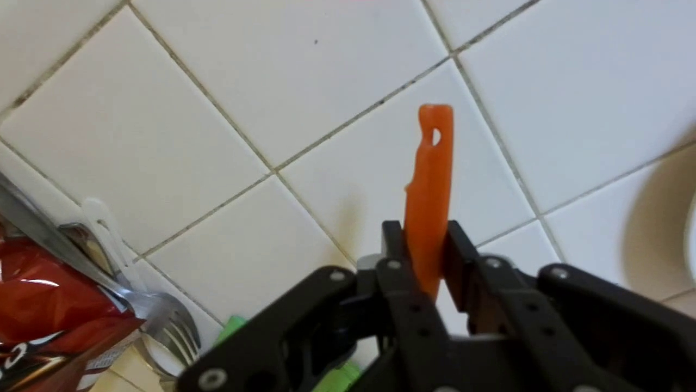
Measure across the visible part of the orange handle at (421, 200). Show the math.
Real size ≈ 1.7 cm
Endpoints: (406, 199), (448, 203)
Apparent size = √((448 − 406)² + (203 − 199)²) = 42 px
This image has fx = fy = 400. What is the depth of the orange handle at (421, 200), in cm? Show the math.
Distance from the camera = focal length × real size / apparent size = 400 × 1.7 / 42 = 16.2 cm
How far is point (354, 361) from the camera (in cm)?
30.6
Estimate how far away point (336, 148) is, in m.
0.216
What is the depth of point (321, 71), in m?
0.196
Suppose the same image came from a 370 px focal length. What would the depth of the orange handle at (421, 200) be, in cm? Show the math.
Distance from the camera = focal length × real size / apparent size = 370 × 1.7 / 42 = 15.0 cm
